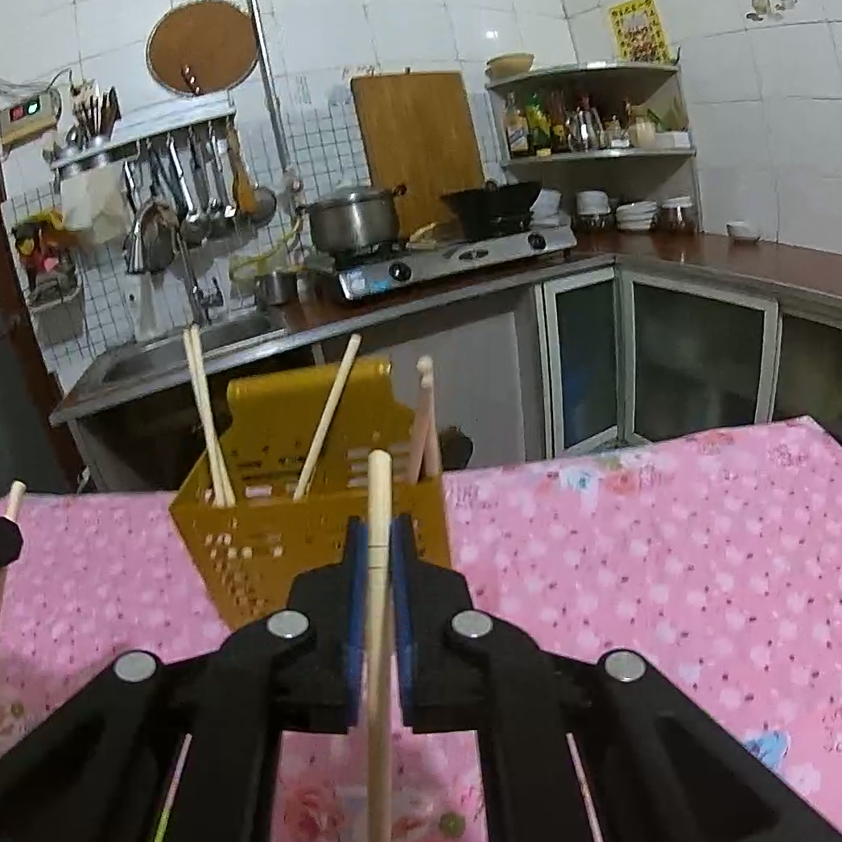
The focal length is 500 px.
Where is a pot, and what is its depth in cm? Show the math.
Location: (355, 217)
Edges: (310, 228), (395, 210)
Size in pixels = sqrt((395 - 310)^2 + (228 - 210)^2) = 87 px
Real size ≈ 23.2 cm
Distance = focal length * real size / size in pixels = 500 * 23.2 / 87 = 133.3 cm
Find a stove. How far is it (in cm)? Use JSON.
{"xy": [456, 257], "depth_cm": 120.5}
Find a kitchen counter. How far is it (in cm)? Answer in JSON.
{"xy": [778, 266], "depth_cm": 91.8}
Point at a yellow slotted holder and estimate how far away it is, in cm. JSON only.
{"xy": [295, 515], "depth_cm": 24.9}
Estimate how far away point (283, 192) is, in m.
1.459
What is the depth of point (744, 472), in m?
0.354
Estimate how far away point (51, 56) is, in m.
1.056
